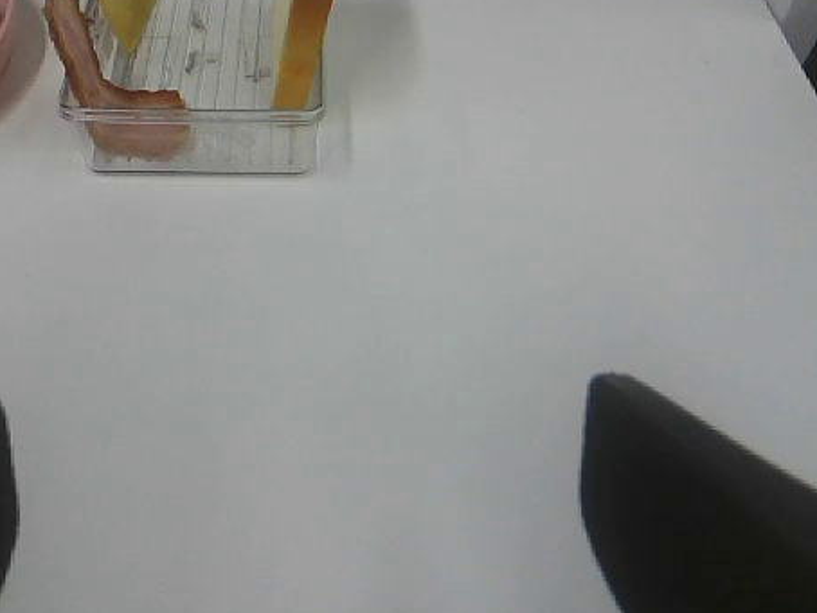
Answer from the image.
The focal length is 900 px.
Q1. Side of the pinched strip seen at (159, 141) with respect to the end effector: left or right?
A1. left

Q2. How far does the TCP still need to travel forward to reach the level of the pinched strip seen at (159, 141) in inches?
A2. about 13.6 inches

